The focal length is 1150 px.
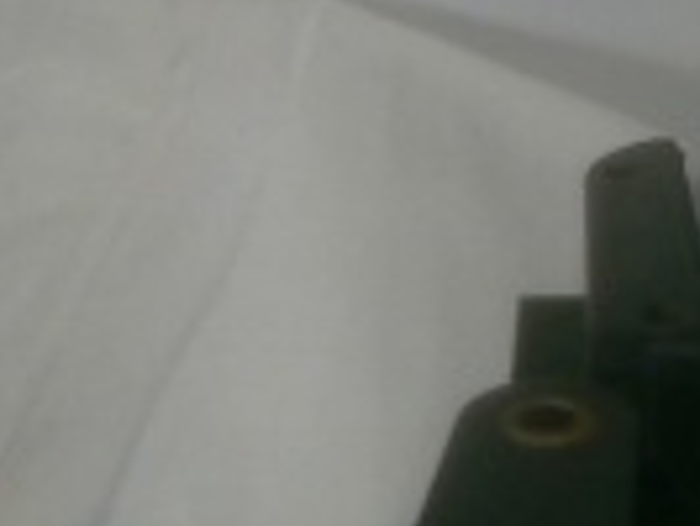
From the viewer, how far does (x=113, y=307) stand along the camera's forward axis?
24.2 cm

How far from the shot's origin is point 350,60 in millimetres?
240

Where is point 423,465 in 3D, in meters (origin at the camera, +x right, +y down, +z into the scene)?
(0.013, 0.033, 0.195)

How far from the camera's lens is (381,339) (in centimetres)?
20.9

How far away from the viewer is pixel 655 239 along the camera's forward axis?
8.7 cm

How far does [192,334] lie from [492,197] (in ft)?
0.207

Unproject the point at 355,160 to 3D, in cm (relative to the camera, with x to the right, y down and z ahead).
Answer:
(0.2, -2.0, 22.9)

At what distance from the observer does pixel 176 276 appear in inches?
9.35

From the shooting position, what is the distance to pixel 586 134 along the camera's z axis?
0.675 ft

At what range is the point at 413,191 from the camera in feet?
0.719

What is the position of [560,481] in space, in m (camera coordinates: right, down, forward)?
(0.012, 0.012, 0.065)

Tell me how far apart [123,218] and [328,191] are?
0.156ft

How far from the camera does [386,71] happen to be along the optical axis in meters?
0.235

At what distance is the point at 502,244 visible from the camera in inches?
8.06
